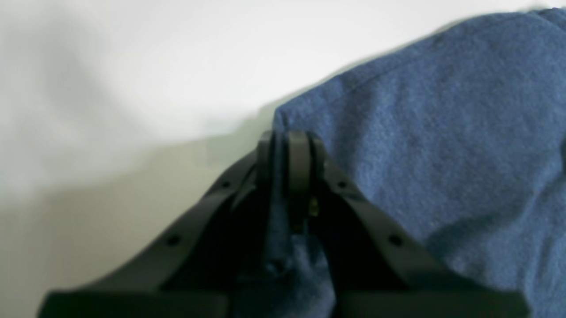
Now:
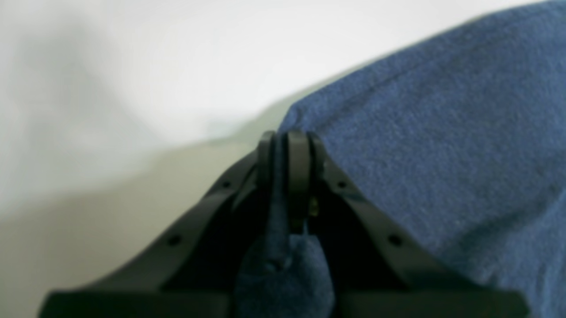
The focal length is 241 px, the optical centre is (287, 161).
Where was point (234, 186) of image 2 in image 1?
on the gripper
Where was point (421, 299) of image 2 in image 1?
on the gripper
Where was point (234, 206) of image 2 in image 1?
on the gripper
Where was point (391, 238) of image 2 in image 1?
on the gripper
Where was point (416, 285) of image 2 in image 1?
on the gripper
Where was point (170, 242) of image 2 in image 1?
on the gripper
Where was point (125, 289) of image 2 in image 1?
on the gripper
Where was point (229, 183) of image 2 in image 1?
on the gripper
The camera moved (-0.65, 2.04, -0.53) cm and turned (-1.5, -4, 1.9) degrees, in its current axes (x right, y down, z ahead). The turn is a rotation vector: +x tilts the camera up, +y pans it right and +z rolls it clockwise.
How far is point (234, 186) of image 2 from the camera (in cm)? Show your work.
In image 1: it moves with the camera, so can't triangulate
Depth ≈ 8.4 cm
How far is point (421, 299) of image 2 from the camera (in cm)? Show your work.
In image 1: it moves with the camera, so can't triangulate
Depth ≈ 4.0 cm
